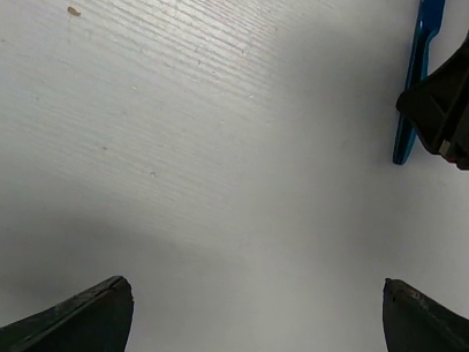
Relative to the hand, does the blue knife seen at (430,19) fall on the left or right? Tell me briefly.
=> Right!
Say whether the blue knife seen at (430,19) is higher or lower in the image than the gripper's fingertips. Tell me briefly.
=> The blue knife seen at (430,19) is higher in the image.
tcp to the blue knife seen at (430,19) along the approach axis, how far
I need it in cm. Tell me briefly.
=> About 25.4 centimeters, forward only.
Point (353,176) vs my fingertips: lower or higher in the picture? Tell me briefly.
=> Point (353,176) is higher in the picture.
